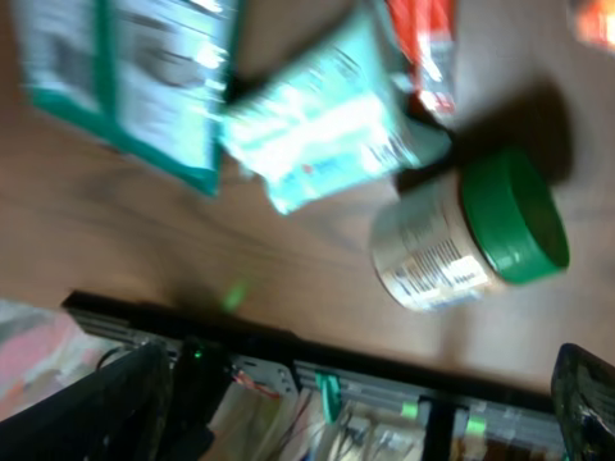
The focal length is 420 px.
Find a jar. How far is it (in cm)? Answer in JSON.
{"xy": [468, 241], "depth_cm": 18.9}
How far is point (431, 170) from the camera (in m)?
0.244
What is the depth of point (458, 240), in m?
0.191
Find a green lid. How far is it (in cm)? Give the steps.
Pixel: (510, 211)
Endpoints: (490, 157), (535, 278)
Span in the image = √((535 − 490)² + (278 − 157)²) = 129 px
True span ≈ 6.0 cm
Depth = focal length × true span ÷ span in the image = 420 × 6.0 ÷ 129 = 19.5 cm
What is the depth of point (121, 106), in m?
0.254
